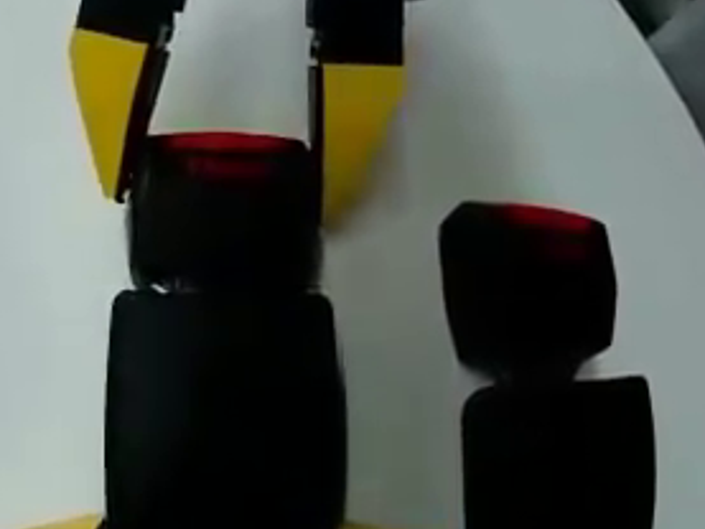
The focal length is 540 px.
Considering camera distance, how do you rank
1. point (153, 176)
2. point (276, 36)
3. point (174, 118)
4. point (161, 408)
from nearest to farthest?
point (161, 408), point (153, 176), point (174, 118), point (276, 36)

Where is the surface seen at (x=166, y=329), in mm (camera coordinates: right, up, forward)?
(-40, -14, 113)

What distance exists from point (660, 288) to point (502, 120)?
0.094 meters

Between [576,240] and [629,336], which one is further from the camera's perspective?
[629,336]

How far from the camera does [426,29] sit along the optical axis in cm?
23.0

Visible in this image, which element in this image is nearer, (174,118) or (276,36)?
(174,118)

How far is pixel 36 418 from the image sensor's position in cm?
12.2

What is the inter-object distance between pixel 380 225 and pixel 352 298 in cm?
2.8

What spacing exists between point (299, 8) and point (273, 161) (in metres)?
0.112

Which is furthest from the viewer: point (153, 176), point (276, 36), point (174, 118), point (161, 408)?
point (276, 36)

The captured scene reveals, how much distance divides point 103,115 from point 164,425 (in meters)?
0.085

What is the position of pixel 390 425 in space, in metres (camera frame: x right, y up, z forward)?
(0.012, -0.044, 0.146)

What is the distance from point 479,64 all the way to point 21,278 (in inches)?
7.94

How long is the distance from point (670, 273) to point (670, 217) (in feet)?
0.099

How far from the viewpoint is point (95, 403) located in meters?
0.129

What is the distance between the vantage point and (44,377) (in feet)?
0.420

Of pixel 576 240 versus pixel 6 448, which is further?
pixel 576 240

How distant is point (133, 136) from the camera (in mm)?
139

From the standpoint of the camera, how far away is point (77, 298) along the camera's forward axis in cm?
14.0

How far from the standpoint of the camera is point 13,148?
0.157 metres

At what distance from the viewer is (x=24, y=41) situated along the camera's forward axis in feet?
0.591

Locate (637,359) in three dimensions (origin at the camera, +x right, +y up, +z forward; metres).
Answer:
(0.107, -0.033, 0.177)

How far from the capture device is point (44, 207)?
0.150m
